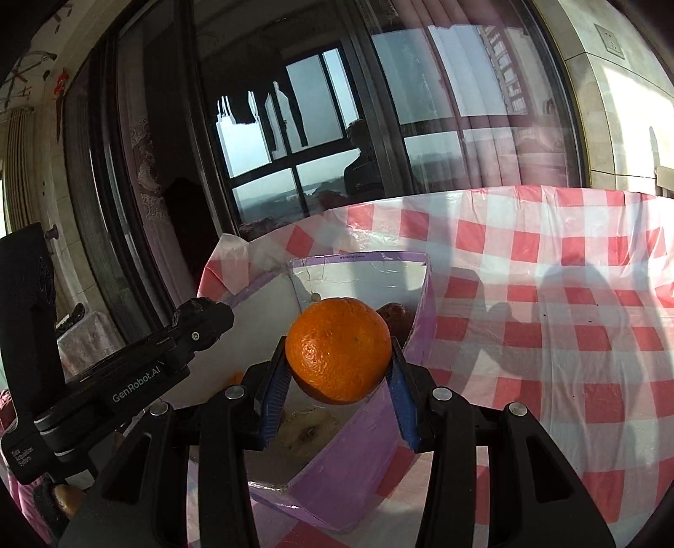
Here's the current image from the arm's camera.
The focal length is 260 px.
- sensor-to-checked tablecloth at (x=548, y=304) distance: 31 cm
- depth to the spot at pixel (x=475, y=268): 43 cm
- the spot at pixel (x=488, y=365) camera depth: 26 cm
- lens-to-spot at pixel (x=229, y=455) distance: 5 cm
- farther from lens, the spot at pixel (x=537, y=315) or the spot at pixel (x=459, y=182): the spot at pixel (x=459, y=182)
- depth reading for the spot at pixel (x=167, y=377): 8 cm
- camera range to the spot at pixel (x=315, y=184): 67 cm
